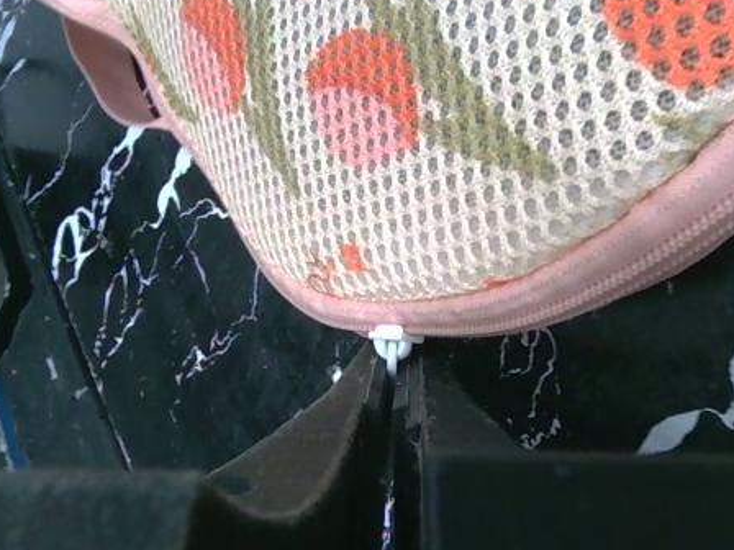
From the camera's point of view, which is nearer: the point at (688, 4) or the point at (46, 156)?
The point at (688, 4)

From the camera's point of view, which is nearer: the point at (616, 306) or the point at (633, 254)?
The point at (633, 254)

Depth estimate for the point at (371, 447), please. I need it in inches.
3.4 inches

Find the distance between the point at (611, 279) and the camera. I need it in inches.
4.0 inches

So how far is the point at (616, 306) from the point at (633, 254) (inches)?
1.2 inches

